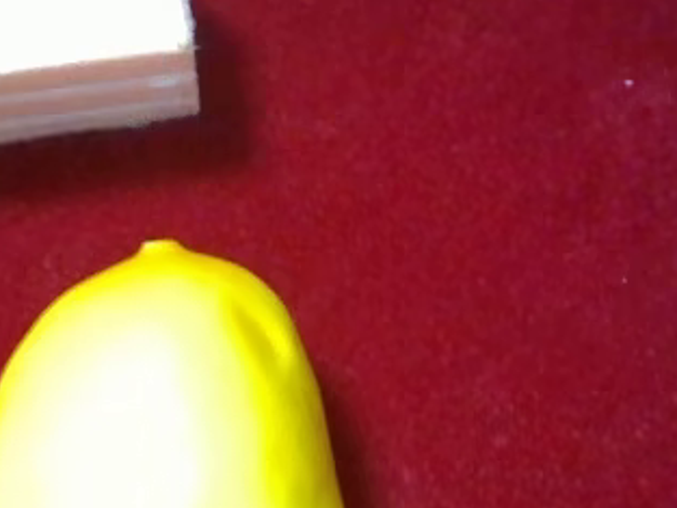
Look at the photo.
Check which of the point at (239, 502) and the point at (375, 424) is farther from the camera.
The point at (375, 424).
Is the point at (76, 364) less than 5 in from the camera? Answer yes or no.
No.
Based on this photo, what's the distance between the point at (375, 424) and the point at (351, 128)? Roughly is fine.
~2 in.
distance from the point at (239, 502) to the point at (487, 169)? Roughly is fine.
~4 in.
